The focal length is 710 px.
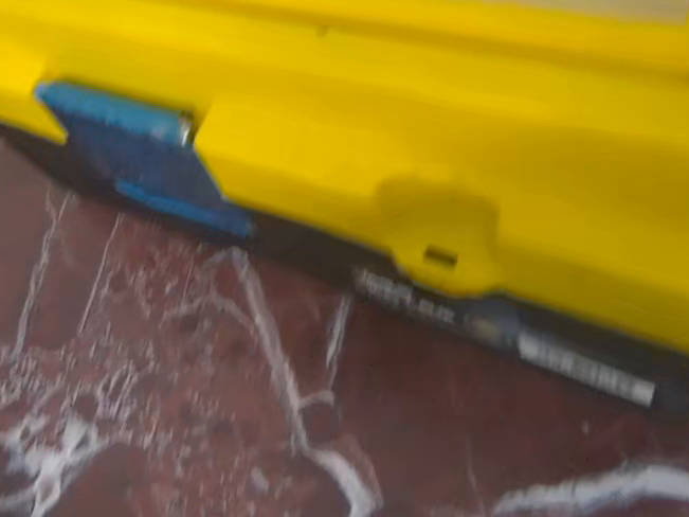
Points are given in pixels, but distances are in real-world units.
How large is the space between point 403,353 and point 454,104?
0.18 metres

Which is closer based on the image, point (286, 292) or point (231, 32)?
point (231, 32)

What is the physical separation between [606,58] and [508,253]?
0.04 meters

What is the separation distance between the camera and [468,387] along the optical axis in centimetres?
30.6

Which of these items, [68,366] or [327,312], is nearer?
[327,312]

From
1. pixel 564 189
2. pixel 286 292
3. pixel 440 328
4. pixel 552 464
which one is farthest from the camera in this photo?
pixel 286 292

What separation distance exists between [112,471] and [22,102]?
0.577ft

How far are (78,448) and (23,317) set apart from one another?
0.278 feet

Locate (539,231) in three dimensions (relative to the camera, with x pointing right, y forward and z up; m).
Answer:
(0.039, 0.158, 0.006)

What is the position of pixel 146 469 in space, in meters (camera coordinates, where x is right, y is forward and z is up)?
(-0.093, 0.326, -0.091)

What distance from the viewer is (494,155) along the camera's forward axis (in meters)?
0.15

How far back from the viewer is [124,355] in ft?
1.16

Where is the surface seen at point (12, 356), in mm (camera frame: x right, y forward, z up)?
(-183, 371, -50)

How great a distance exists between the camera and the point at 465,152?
0.520 feet

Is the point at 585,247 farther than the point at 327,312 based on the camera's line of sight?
No

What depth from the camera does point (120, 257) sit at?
0.38 metres

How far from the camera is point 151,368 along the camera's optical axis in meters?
0.35

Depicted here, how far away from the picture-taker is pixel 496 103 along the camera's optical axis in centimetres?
14.5

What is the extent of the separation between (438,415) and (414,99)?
17.8 centimetres

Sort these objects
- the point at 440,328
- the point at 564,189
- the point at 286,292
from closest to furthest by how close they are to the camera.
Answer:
the point at 564,189 → the point at 440,328 → the point at 286,292

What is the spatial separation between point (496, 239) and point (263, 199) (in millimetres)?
68

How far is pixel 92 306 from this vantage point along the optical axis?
37.0cm

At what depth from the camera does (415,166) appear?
16.7 cm
